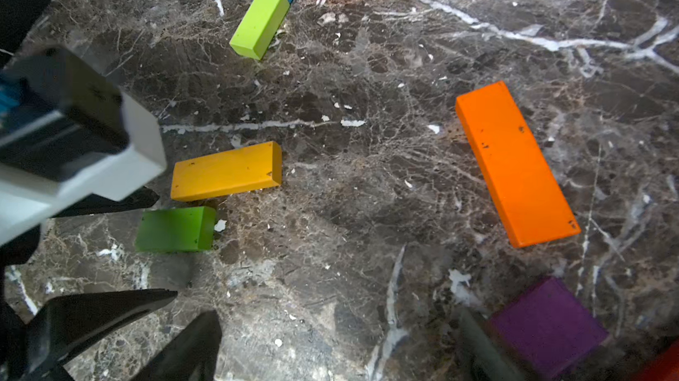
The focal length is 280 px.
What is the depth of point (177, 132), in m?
0.262
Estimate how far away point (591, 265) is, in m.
0.142
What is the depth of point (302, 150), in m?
0.215
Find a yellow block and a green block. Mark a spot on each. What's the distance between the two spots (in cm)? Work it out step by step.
Yellow block: at (245, 169), depth ≈ 20.6 cm
Green block: at (253, 35), depth ≈ 24.9 cm
Difference in the image plane ≈ 11.2 cm
Depth difference = 24.9 - 20.6 = 4.3 cm
Straight-line distance = sqrt(difference in the image plane^2 + depth difference^2) = sqrt(11.2^2 + 4.3^2) = 12.0 cm
